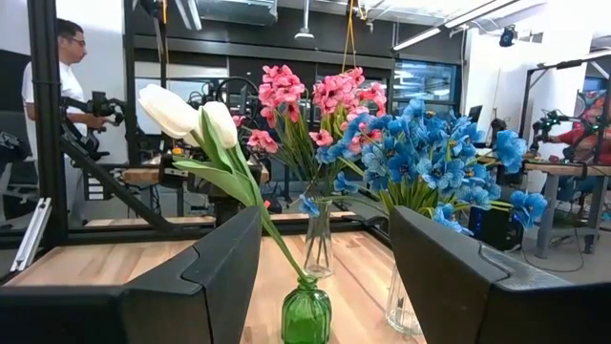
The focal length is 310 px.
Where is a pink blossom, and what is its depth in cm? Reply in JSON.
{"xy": [262, 141], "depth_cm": 48.7}
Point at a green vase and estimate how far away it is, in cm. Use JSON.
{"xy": [306, 306], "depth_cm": 38.3}
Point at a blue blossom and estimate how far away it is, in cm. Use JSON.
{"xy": [308, 208], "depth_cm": 49.5}
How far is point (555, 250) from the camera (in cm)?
285.8
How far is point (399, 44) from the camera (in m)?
4.74
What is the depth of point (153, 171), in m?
1.74
